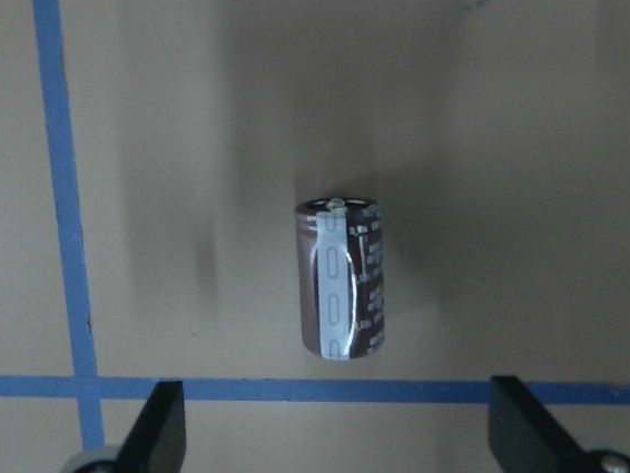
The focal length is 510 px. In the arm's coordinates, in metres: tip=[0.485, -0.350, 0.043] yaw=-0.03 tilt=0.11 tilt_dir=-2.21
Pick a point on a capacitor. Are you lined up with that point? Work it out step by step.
Capacitor: at (340, 253)
Going straight down, the gripper lands at: (331, 367)
Gap right in the picture ≈ 0.003 m
Gap up in the picture ≈ 0.040 m
Picture right, in the arm's axes = (cos(yaw), sin(yaw)) = (cos(-0.03), sin(-0.03)) = (1.000, -0.030)
Picture up, in the arm's axes = (-sin(yaw), cos(yaw)) = (0.030, 1.000)
Move = gap right · picture right + gap up · picture up = 0.003 · (1.000, -0.030) + 0.040 · (0.030, 1.000) = (0.004, 0.040) m
New position = tip + move = (0.485, -0.350) + (0.004, 0.040) = (0.489, -0.310) m
Length of the move = √(0.004² + 0.040²) = 0.040 m
Lined up (within 0.02 m)? 0.040 ≥ 0.02, so no
